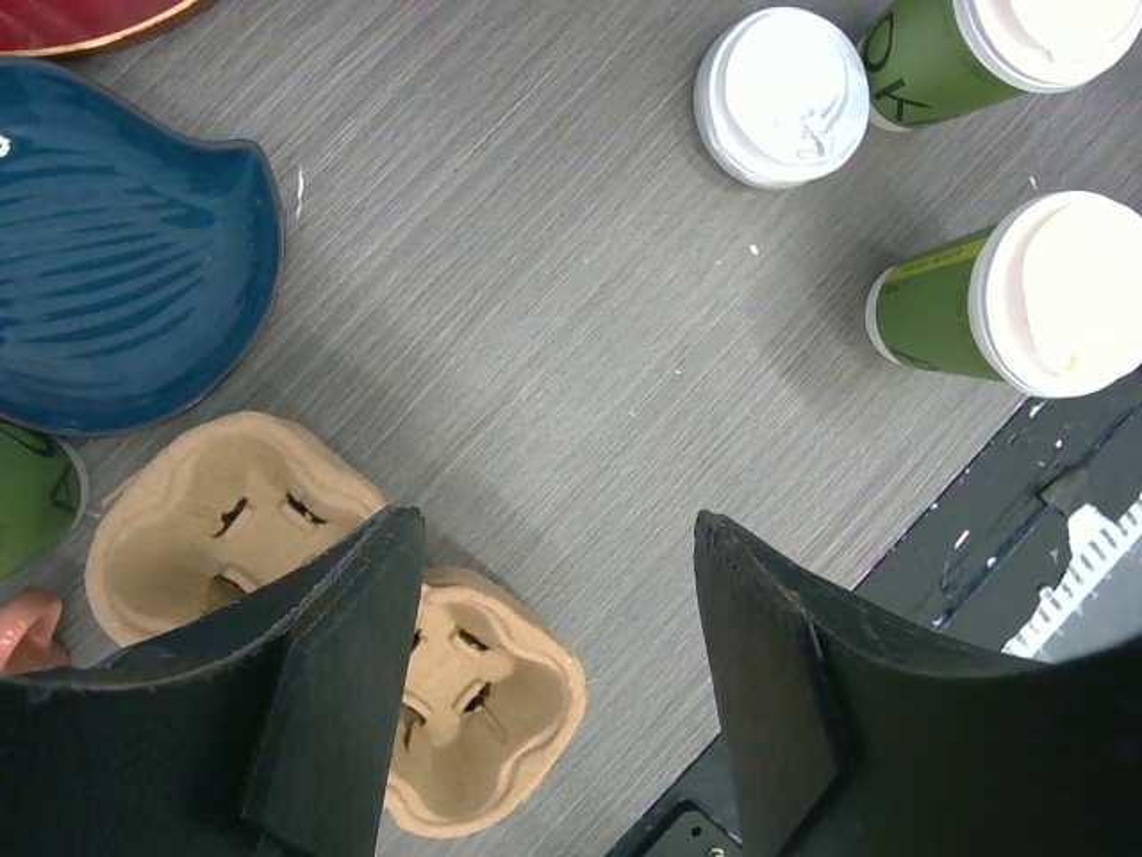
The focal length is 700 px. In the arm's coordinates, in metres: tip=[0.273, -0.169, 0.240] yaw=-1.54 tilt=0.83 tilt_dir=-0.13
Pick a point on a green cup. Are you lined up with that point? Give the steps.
Green cup: pixel (41, 472)
Going straight down, the gripper lands at: (487, 442)
Error right in the picture ≈ -0.190 m
Error up in the picture ≈ -0.006 m
Picture right, in the arm's axes = (cos(yaw), sin(yaw)) = (cos(-1.54), sin(-1.54)) = (0.031, -1.000)
Picture up, in the arm's axes = (-sin(yaw), cos(yaw)) = (1.000, 0.031)
Move = error right · picture right + error up · picture up = -0.190 · (0.031, -1.000) + (-0.006) · (1.000, 0.031) = (-0.012, 0.190) m
New position = tip + move = (0.273, -0.169) + (-0.012, 0.190) = (0.261, 0.021) m
Distance to move = √((-0.012)² + 0.190²) = 0.190 m
Lined up (within 0.02 m)? 0.190 ≥ 0.02, so no
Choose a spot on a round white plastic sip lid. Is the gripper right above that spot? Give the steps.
Round white plastic sip lid: pixel (782, 84)
Going straight down, the gripper lands at: (487, 442)
Error right in the picture ≈ 0.148 m
Error up in the picture ≈ 0.182 m
Picture right, in the arm's axes = (cos(yaw), sin(yaw)) = (cos(-1.54), sin(-1.54)) = (0.031, -1.000)
Picture up, in the arm's axes = (-sin(yaw), cos(yaw)) = (1.000, 0.031)
Move = error right · picture right + error up · picture up = 0.148 · (0.031, -1.000) + 0.182 · (1.000, 0.031) = (0.187, -0.142) m
New position = tip + move = (0.273, -0.169) + (0.187, -0.142) = (0.460, -0.311) m
Distance to move = √(0.187² + (-0.142)²) = 0.235 m
Lined up (within 0.02 m)? 0.235 ≥ 0.02, so no
